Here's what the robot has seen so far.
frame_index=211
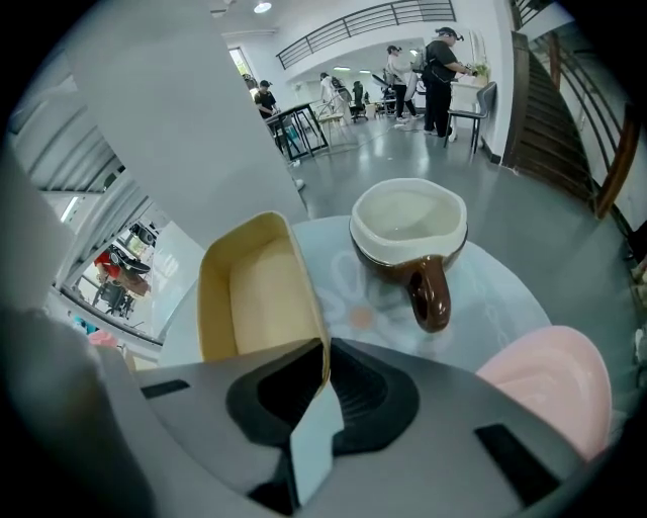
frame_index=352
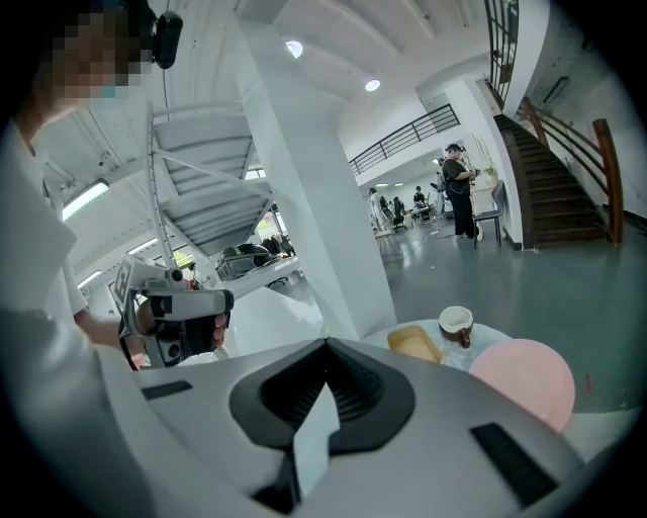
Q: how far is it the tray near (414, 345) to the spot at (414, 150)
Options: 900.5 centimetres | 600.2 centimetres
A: 600.2 centimetres
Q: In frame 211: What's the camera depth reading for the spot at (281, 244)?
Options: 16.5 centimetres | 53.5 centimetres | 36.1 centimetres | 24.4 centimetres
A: 16.5 centimetres
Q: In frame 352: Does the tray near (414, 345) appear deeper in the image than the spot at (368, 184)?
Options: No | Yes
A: No
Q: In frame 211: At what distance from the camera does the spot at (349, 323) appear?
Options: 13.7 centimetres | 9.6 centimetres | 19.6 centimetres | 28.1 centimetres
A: 13.7 centimetres
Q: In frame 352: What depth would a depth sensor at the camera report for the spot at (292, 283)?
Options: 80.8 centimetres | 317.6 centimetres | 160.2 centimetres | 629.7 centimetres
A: 317.6 centimetres
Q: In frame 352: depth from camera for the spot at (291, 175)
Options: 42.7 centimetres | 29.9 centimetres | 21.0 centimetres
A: 42.7 centimetres
